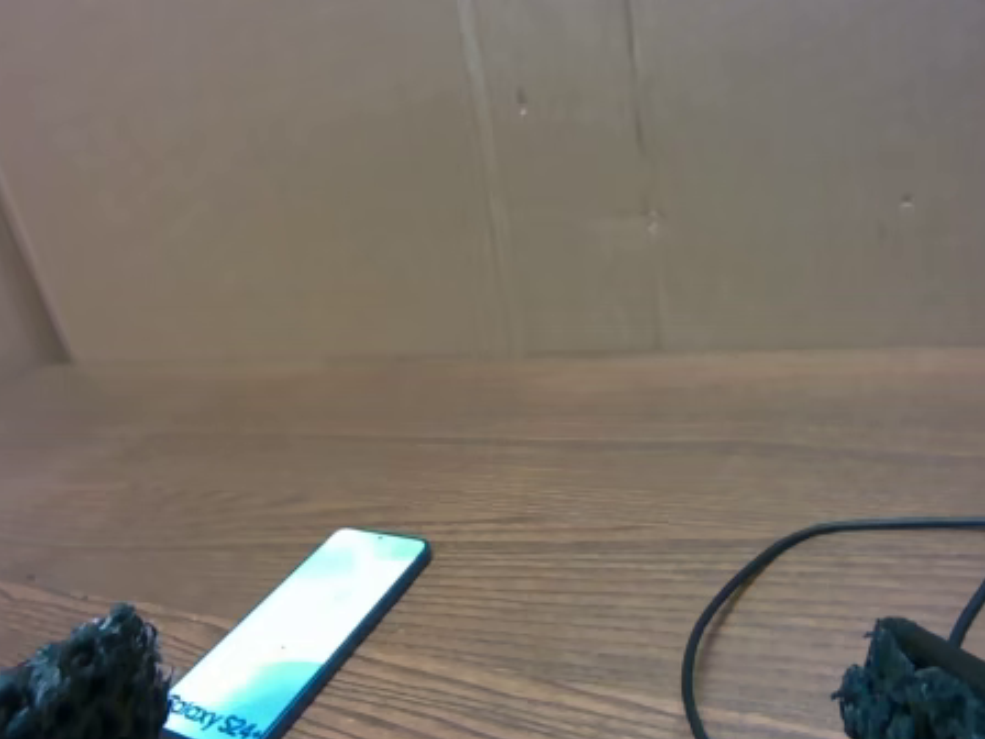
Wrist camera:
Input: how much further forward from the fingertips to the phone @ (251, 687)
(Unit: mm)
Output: 184 mm.
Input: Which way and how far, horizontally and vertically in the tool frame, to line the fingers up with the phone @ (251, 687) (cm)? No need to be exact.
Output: Move the gripper 13 cm left and 21 cm down.
